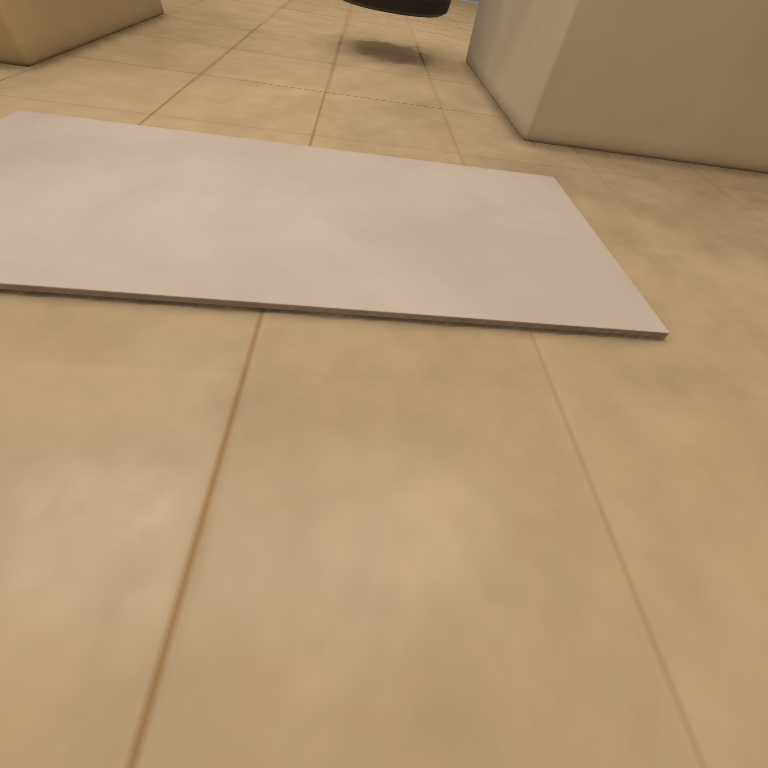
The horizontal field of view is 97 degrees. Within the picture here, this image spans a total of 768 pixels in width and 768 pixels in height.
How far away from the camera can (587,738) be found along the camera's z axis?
0.217 metres

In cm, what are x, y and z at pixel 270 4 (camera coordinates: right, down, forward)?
(-61.2, -204.7, 180.4)

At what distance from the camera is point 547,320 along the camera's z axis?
449mm

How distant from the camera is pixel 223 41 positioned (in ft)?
3.939

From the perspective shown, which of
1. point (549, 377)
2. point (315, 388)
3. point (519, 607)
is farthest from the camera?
point (549, 377)

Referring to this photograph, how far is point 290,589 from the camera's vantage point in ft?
0.808

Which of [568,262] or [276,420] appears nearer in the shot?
[276,420]

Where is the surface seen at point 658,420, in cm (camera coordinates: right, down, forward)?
(31.5, 4.2, 38.3)

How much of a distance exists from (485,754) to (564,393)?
32.2 cm

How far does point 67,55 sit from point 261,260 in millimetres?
1099

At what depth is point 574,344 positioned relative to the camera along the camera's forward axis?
17.51 inches

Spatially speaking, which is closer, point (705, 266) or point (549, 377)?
point (549, 377)

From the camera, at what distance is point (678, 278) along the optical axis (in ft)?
1.900

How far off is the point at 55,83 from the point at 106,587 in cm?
115.3

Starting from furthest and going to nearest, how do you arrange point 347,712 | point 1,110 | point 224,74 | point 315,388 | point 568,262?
1. point 224,74
2. point 1,110
3. point 568,262
4. point 315,388
5. point 347,712

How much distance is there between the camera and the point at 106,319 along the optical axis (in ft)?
1.239

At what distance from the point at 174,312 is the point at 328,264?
0.663 ft

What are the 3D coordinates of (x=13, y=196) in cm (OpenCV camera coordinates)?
(-52.7, -26.7, 47.6)

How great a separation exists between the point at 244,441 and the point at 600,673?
330 mm

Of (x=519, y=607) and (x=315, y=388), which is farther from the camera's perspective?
(x=315, y=388)

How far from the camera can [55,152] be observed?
22.20 inches

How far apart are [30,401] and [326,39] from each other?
1.865m

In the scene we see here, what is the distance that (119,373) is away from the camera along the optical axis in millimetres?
338
